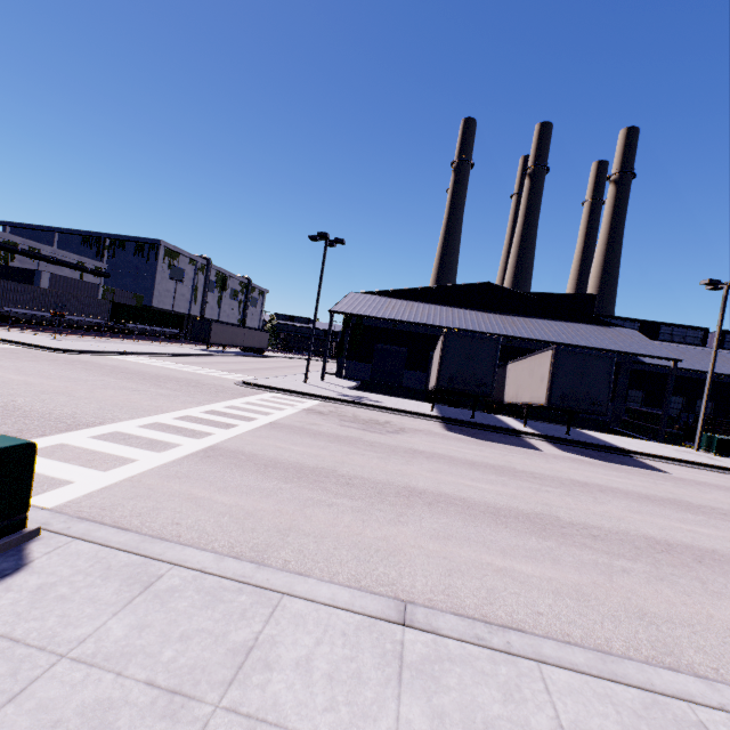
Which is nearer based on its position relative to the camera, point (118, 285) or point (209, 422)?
point (209, 422)

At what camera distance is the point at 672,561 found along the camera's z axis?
661 centimetres

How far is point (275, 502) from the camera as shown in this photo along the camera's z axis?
6488 millimetres

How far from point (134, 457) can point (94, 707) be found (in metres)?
5.92

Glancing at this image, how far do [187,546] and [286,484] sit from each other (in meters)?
3.16

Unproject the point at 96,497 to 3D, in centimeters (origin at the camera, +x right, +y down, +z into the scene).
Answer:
(-417, 206, 567)

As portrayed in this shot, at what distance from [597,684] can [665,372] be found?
4174cm

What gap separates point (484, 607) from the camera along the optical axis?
449 centimetres

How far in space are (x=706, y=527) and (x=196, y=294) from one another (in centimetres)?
7556

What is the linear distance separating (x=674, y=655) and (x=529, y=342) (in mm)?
29602

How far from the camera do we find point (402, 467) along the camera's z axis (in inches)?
387

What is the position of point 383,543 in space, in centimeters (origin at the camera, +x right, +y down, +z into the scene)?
(29, 276, 565)

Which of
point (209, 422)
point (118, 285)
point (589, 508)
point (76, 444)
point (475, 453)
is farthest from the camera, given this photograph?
point (118, 285)

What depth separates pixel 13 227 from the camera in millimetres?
64062

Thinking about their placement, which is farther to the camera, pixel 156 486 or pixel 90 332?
pixel 90 332

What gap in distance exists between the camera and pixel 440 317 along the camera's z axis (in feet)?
93.3

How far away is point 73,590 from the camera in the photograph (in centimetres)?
339

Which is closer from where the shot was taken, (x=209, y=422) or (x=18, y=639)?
(x=18, y=639)

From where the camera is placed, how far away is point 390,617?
3.65 meters

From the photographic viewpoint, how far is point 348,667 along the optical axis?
3021 millimetres

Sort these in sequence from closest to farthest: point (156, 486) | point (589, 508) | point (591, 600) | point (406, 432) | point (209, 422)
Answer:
point (591, 600)
point (156, 486)
point (589, 508)
point (209, 422)
point (406, 432)

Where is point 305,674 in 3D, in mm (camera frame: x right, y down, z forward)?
(-475, 2457, 2896)

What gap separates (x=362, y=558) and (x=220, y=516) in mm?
2312
